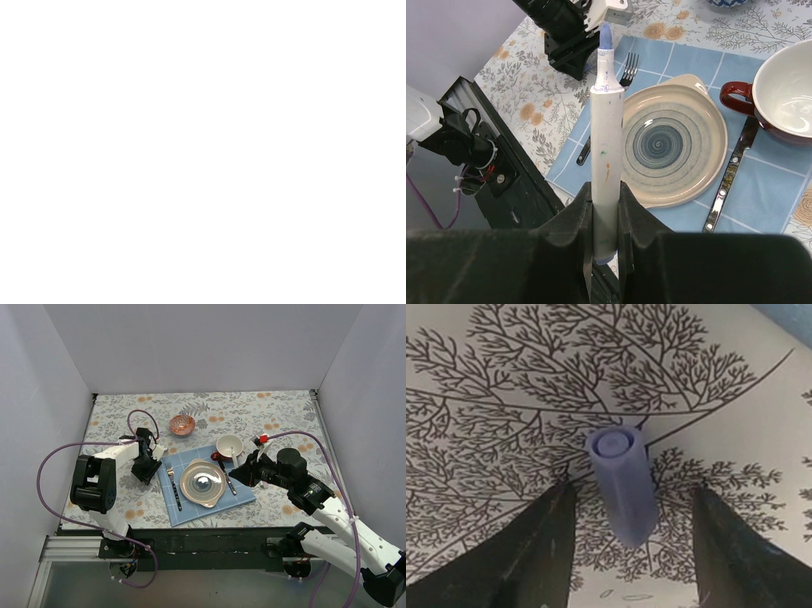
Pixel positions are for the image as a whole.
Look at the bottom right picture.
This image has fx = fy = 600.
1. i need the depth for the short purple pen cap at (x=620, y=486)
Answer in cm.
13.2 centimetres.
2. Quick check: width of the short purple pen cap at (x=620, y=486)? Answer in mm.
12 millimetres.
